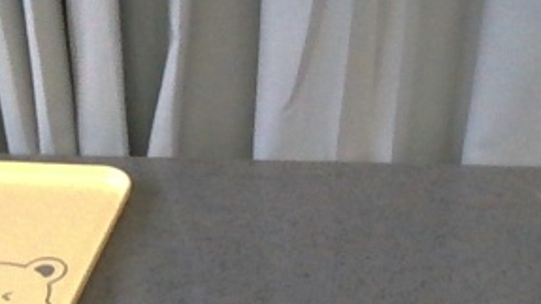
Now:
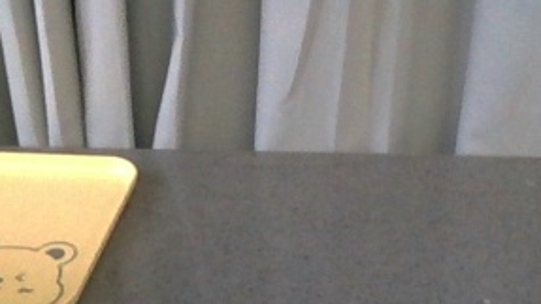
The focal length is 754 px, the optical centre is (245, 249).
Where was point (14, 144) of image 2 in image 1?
[3, 151]
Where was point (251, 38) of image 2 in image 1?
[250, 44]
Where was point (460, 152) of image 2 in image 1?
[467, 161]
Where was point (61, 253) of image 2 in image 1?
[50, 270]
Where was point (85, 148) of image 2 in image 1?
[77, 155]
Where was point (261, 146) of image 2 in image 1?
[259, 154]
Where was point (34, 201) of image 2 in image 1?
[24, 213]
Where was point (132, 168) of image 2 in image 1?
[126, 178]
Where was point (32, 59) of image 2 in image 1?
[23, 65]
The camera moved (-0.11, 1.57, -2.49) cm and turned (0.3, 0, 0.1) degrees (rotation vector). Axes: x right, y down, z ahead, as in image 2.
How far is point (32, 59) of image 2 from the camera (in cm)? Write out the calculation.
Same point in image 1: (23, 65)
Lens distortion: small
Without the rotation = (23, 65) rotated by (-0.3, 0, -0.1) degrees = (23, 70)
Parallax in y = 70 - 59 = 11 px
Pixels from centre = 70 - 249 = -179 px
Depth = (focal length * move down - pixels from centre * move ahead) / parallax = (754 * 1.57 - (-179) * (-2.49)) / 11 = (1183.78 - 445.71) / 11 = 738.07 / 11 = 67.1 cm
